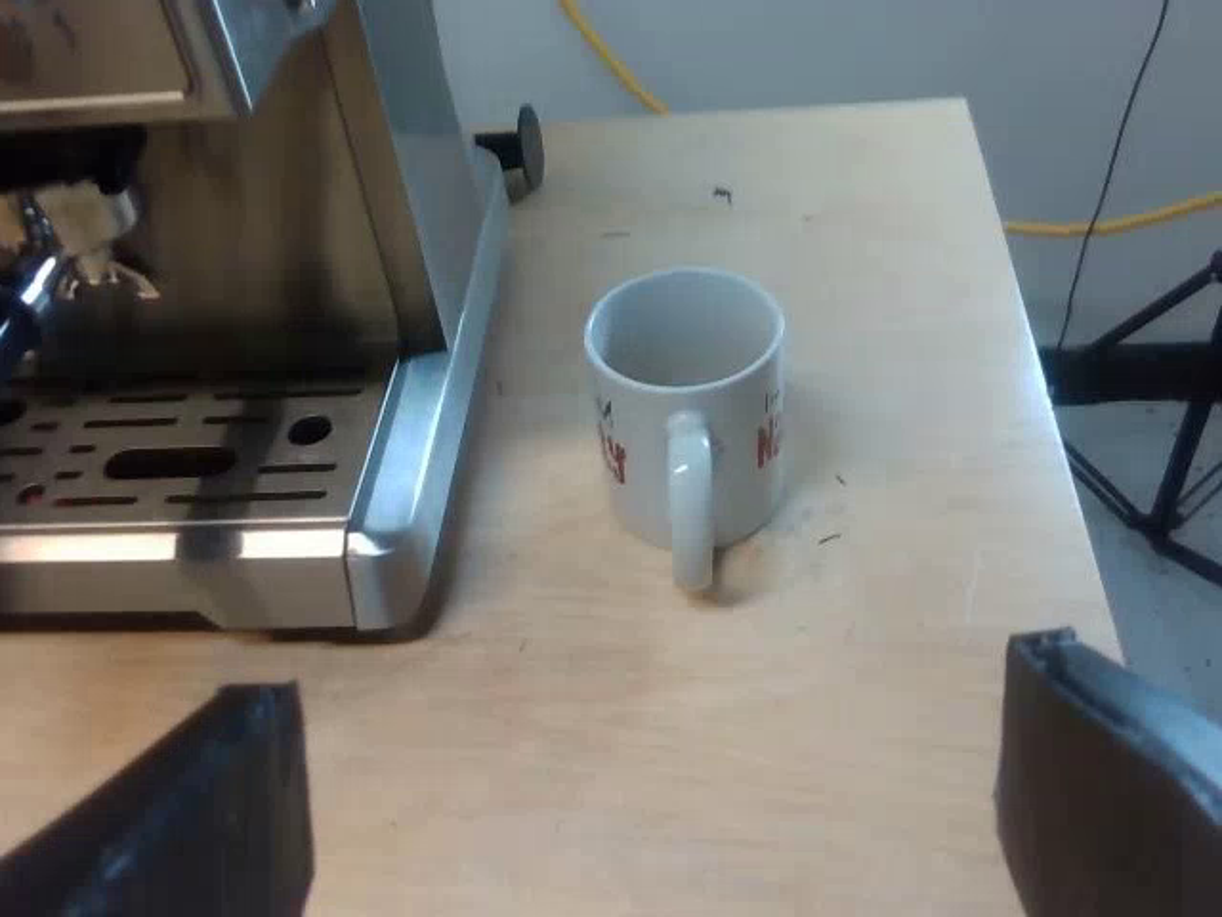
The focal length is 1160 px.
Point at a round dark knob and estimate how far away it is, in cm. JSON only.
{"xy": [520, 149], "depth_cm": 69.9}
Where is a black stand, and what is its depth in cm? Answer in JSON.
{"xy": [1192, 436], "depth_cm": 134.5}
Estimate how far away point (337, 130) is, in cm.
46.2
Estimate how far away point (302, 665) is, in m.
0.48
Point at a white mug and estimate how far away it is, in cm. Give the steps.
Position in the image: (686, 421)
Opposite edges: (684, 268), (684, 585)
Apparent size = 585 - 268 = 317 px
Physical size ~ 13.4 cm
Distance = focal length * physical size / apparent size = 1160 * 13.4 / 317 = 49.0 cm
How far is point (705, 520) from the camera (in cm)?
44.7
